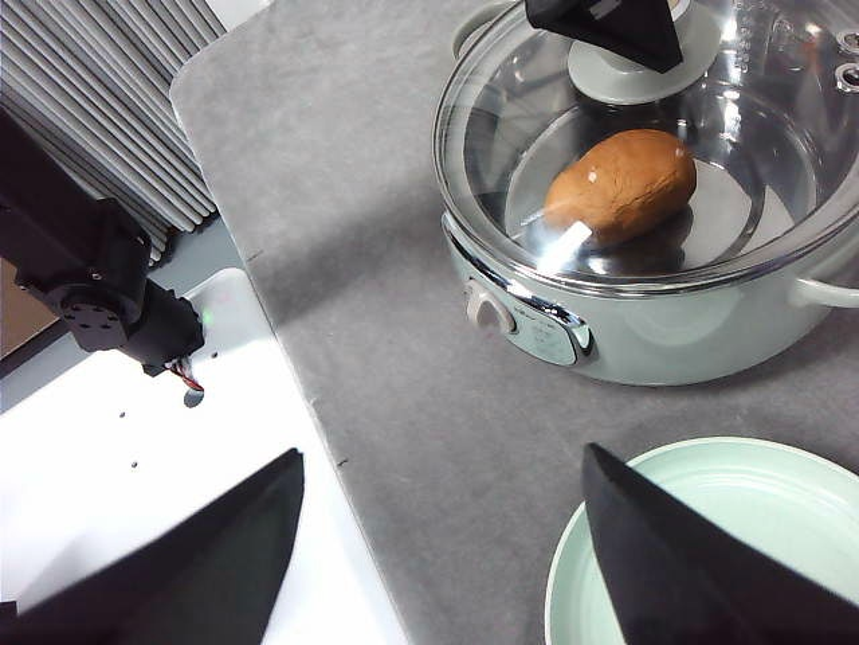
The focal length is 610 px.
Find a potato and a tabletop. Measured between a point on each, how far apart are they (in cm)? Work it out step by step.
Potato: pixel (622, 184), depth: about 34.7 cm
Tabletop: pixel (349, 270), depth: about 50.9 cm
Gap in the image plane: about 18.4 cm
Depth gap = 50.9 - 34.7 = 16.2 cm
Straight-line distance = sqrt(gap in the image plane^2 + depth gap^2) = sqrt(18.4^2 + 16.2^2) = 24.5 cm
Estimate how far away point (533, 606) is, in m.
0.359
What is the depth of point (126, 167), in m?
1.437
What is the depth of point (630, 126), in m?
0.421
